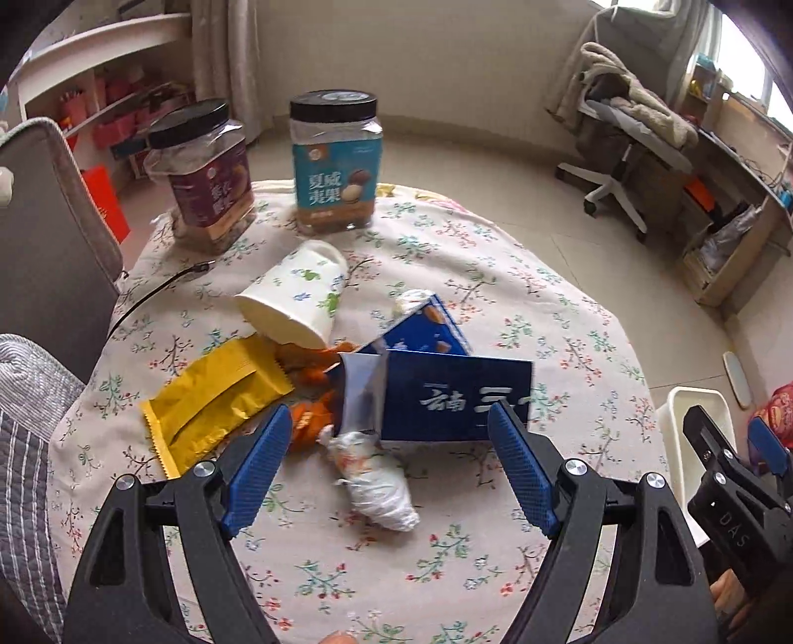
Relative to the paper cup seen at (298, 302), the crumpled white wad seen at (377, 481) is, in the camera's directions, 6.1 cm right, 11.6 cm down and 4.6 cm back.
In the camera's frame, moving the dark blue box seen at (446, 402) to where the maroon-labelled jar seen at (208, 179) is takes 21.7 cm left, 19.5 cm up and 5.8 cm forward.
With respect to the maroon-labelled jar seen at (208, 179), the teal-labelled jar seen at (337, 164) is positioned to the right in the frame.
In camera directions, the teal-labelled jar seen at (337, 164) must be moved to the yellow wrapper seen at (218, 397) by 7.6 cm left, 22.0 cm down and 7.6 cm back.
